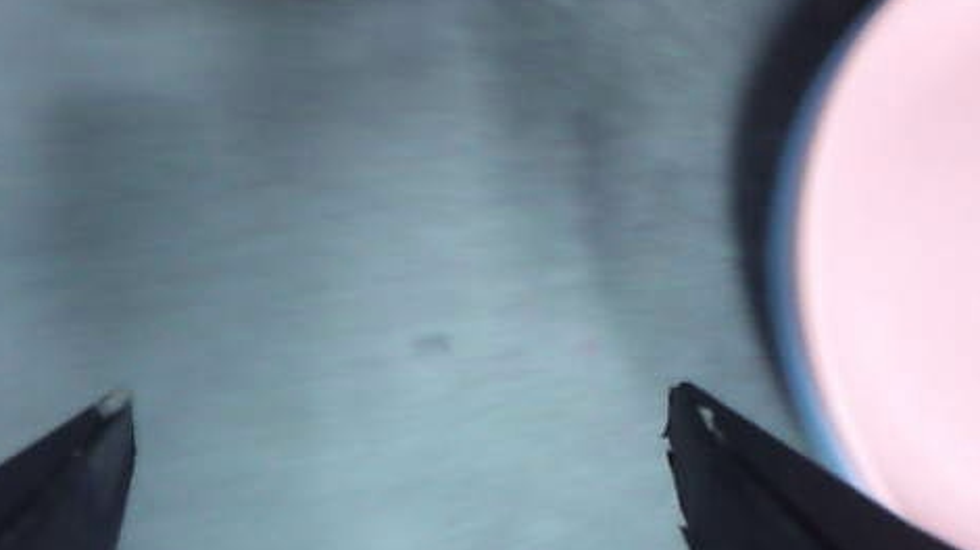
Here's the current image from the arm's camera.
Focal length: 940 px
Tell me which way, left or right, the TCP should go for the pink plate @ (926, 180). right
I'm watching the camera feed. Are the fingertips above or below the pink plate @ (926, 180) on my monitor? below
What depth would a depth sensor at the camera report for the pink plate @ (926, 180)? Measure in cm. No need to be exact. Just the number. 28
